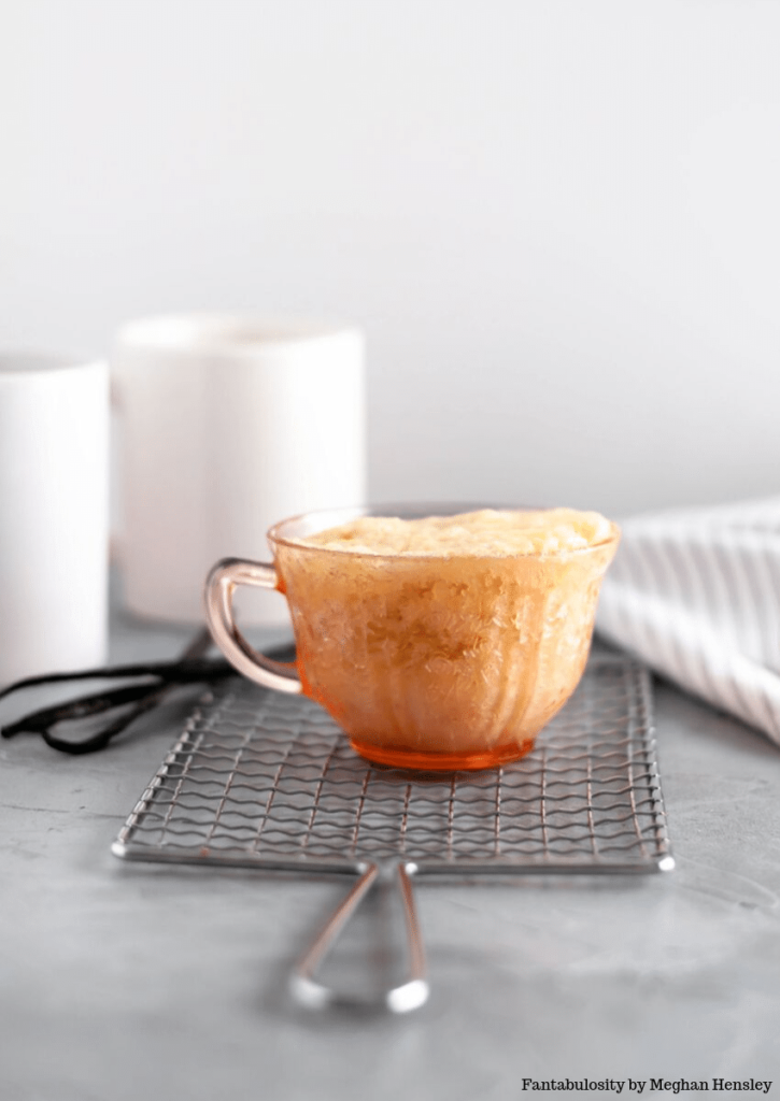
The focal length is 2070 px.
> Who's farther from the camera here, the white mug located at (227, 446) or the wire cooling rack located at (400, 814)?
the white mug
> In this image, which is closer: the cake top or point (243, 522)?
the cake top
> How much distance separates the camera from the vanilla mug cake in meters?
0.528m
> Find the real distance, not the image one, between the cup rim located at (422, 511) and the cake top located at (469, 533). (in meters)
0.057m
